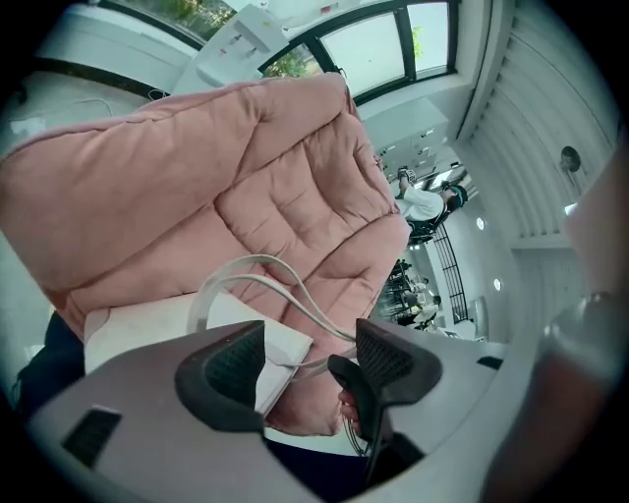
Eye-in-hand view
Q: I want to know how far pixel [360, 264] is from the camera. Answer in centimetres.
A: 47.5 centimetres
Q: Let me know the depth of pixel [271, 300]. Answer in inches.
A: 16.9 inches
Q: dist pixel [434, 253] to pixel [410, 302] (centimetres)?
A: 239.5 centimetres
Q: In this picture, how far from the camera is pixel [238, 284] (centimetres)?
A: 38.7 centimetres
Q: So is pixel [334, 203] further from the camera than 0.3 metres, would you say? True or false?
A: True
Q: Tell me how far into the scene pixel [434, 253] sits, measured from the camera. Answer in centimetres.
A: 458.9 centimetres
